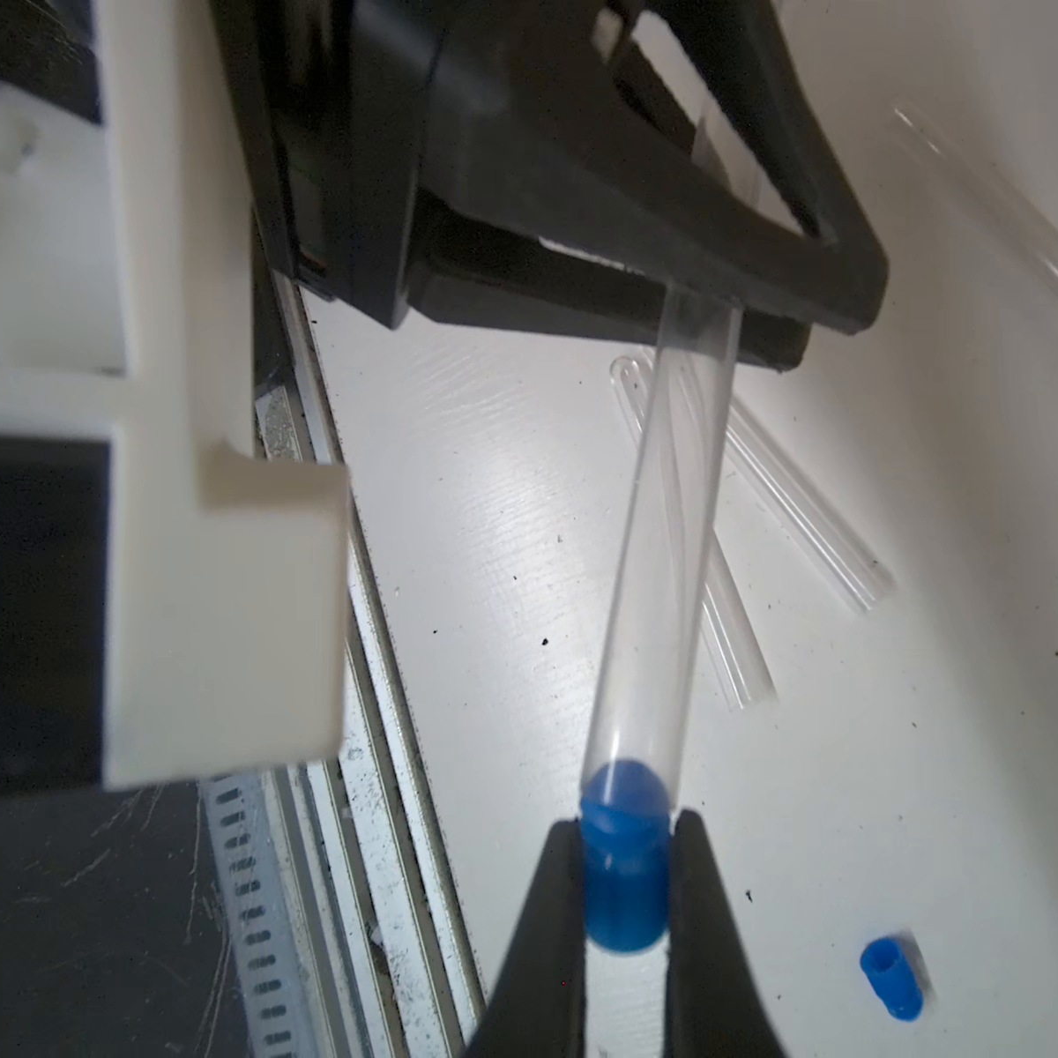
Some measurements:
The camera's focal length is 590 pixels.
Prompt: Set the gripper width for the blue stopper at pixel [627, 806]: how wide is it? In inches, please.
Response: 0.5

